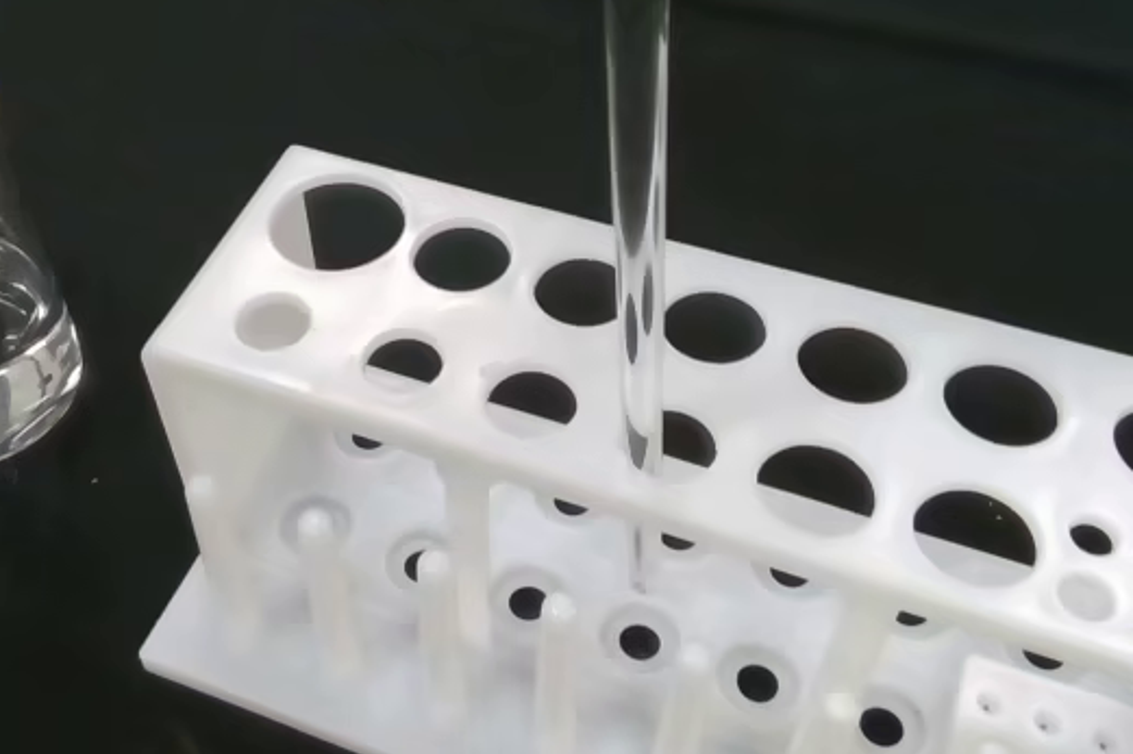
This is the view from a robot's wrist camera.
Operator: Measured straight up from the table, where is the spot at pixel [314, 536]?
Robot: 6 cm
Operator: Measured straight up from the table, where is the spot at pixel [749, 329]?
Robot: 8 cm
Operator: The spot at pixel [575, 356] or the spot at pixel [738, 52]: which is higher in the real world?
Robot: the spot at pixel [575, 356]
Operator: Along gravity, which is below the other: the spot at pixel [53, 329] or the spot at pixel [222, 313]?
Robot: the spot at pixel [53, 329]
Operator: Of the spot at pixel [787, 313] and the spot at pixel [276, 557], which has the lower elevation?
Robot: the spot at pixel [276, 557]
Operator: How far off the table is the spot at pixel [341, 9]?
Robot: 0 cm
